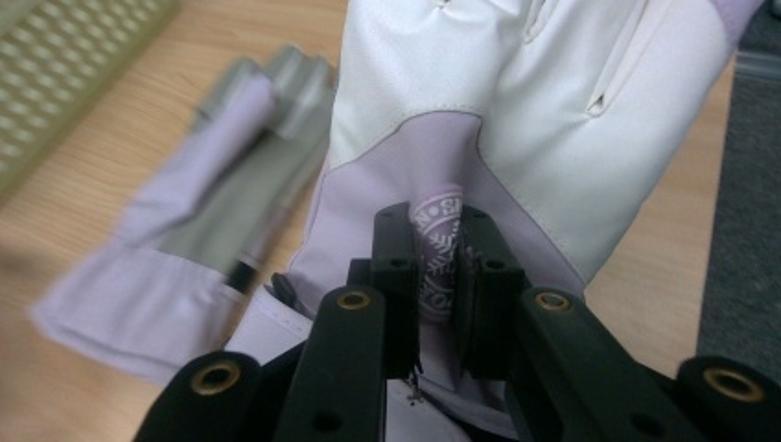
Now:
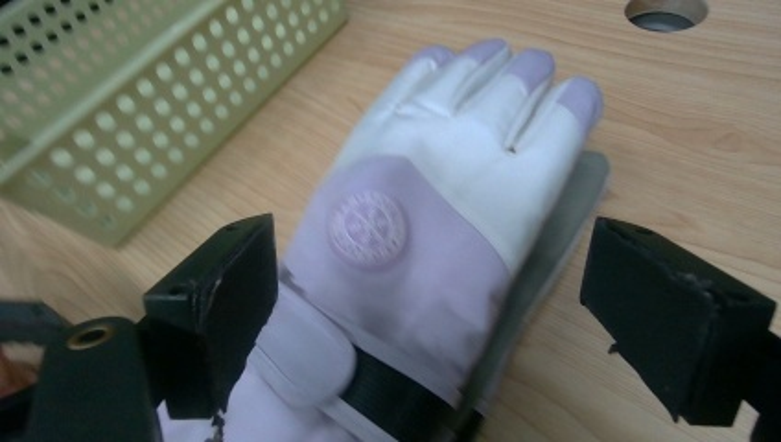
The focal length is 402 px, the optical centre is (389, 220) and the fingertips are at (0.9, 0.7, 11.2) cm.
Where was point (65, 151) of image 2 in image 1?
out of view
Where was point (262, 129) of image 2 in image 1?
[106, 107]
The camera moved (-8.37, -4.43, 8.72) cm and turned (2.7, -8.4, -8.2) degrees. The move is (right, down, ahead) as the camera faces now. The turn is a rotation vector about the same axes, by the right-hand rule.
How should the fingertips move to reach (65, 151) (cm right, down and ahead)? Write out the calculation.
Match in image 1: out of view, so can't triangulate
Depth ≈ 21.6 cm
Right of the camera ≈ -17.6 cm
Down from the camera ≈ -3.7 cm
From the fingertips = (right, down, depth) − fingertips = (-17.6, -3.7, 21.6) − (0.9, 0.7, 11.2) = (-18.5, -4.4, 10.4) cm
Between the fingers? no
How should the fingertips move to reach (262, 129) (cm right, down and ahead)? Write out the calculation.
Match in image 1: (106, 107)
Lens distortion: small
Corrected for the turn = (106, 107) rotated by (-2.7, 8.4, 8.2) degrees = (205, 104)
Disparity in x = 205 − 262 = -57 px
Pixels from centre = 205 − 389 = -184 px
Depth = (focal length × move right − pixels from centre × move ahead) / disparity = (402 × (-8.37) − (-184) × 8.72) / (-57) = (-3364.74 − (-1604.48)) / (-57) = -1760.26 / (-57) = 30.9 cm
Right of the camera = (x − centre x) × depth / focal length = (262 − 389) × 30.9 / 402 = -9.8 cm
Down from the camera = (y − centre y) × depth / focal length = (129 − 220) × 30.9 / 402 = -7.0 cm
From the fingertips = (right, down, depth) − fingertips = (-9.8, -7.0, 30.9) − (0.9, 0.7, 11.2) = (-10.7, -7.7, 19.7) cm
Between the fingers? no
